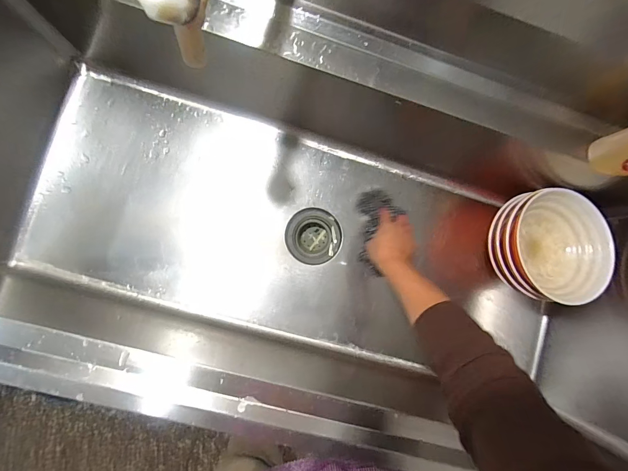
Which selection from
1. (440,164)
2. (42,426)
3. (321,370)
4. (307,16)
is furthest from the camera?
(42,426)

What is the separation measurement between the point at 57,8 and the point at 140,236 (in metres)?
0.413

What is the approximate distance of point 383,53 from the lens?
45.1 cm

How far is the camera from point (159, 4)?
21.1cm

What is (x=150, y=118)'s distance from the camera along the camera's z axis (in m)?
0.634

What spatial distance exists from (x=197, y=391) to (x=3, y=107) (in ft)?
1.813

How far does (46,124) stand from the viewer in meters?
0.602

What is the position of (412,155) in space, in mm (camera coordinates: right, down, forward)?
(237, -193, 771)

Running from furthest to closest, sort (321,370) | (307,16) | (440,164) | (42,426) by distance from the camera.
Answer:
(42,426)
(440,164)
(321,370)
(307,16)

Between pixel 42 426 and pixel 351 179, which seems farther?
pixel 42 426

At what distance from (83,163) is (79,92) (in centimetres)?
13.6

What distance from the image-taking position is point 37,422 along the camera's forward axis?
3.528 feet

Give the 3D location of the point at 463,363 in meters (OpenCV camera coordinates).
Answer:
(0.169, 0.145, 0.361)

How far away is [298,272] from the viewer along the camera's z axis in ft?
2.123

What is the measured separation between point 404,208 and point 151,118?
54.7 centimetres

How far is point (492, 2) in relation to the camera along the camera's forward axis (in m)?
0.616

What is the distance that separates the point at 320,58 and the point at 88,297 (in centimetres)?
56.4

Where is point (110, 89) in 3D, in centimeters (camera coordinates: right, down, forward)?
(-39.7, -28.7, 63.0)

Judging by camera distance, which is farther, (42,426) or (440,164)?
(42,426)

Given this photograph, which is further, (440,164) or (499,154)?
(440,164)

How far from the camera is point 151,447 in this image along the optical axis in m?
1.106

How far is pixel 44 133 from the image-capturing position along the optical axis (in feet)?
1.982

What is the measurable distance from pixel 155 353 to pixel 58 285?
1.080 ft
